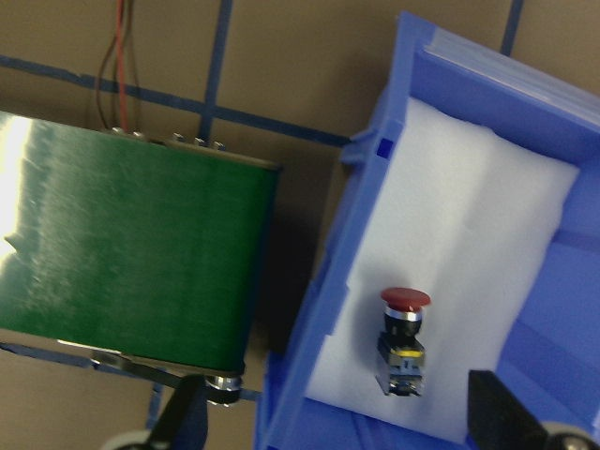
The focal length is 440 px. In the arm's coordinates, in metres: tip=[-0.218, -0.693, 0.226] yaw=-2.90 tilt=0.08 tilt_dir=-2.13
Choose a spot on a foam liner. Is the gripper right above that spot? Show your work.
Foam liner: pixel (465, 219)
Where the gripper would land: (314, 317)
Error right in the image ≈ 0.133 m
Error up in the image ≈ 0.048 m
Image right, in the arm's axes = (cos(yaw), sin(yaw)) = (cos(-2.90), sin(-2.90)) = (-0.971, -0.239)
Image up, in the arm's axes = (-sin(yaw), cos(yaw)) = (0.239, -0.971)
Move = error right × image right + error up × image up = 0.133 × (-0.971, -0.239) + 0.048 × (0.239, -0.971) = (-0.118, -0.078) m
New position = tip + move = (-0.218, -0.693) + (-0.118, -0.078) = (-0.336, -0.771) m
Distance to move = √((-0.118)² + (-0.078)²) = 0.141 m
Lined up (within 0.02 m)? 0.141 ≥ 0.02, so no
